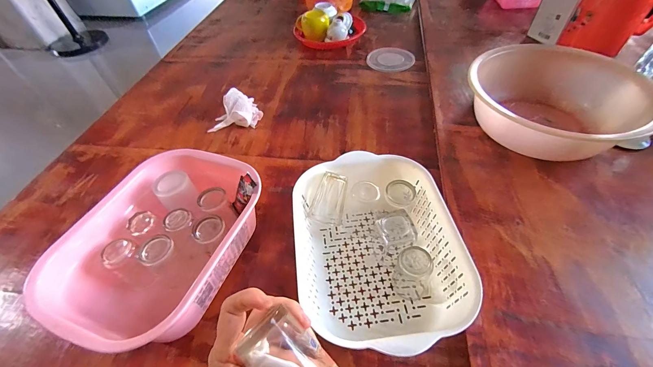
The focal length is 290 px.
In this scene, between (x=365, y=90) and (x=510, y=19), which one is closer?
(x=365, y=90)

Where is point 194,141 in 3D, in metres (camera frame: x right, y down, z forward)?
(-0.324, -0.102, 0.699)

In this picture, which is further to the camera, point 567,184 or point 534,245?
point 567,184

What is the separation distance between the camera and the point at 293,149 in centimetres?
66.7

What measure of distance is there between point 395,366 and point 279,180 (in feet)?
1.278

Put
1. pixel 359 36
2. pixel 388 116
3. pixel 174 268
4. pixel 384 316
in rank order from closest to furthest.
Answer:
pixel 384 316
pixel 174 268
pixel 388 116
pixel 359 36

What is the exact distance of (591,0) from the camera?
617 millimetres

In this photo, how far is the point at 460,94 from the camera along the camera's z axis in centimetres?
74.3

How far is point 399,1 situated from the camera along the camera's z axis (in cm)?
110.3

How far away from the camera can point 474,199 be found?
52.4 centimetres

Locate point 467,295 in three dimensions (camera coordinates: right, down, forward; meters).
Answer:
(0.175, 0.139, 0.355)

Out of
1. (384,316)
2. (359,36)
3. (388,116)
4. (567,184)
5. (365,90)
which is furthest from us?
(359,36)

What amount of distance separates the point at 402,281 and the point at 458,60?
0.727 m

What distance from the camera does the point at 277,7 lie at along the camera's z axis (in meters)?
1.285

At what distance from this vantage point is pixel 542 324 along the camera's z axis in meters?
0.384

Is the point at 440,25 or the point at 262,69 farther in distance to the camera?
the point at 440,25

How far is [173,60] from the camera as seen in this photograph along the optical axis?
1001 millimetres

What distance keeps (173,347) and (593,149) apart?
0.747m

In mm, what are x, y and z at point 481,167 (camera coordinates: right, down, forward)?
(306, -32, 564)

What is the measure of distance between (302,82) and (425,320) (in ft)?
2.302

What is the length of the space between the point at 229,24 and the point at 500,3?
1057 mm

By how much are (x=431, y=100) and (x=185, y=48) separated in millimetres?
903

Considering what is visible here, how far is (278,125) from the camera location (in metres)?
0.728
